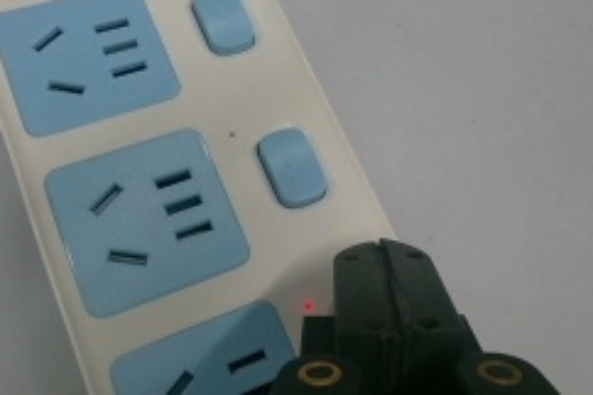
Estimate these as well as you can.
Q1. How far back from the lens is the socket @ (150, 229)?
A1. approx. 11.3 centimeters

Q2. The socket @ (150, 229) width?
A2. approx. 3.4 centimeters

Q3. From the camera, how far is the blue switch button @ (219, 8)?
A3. approx. 13.0 centimeters

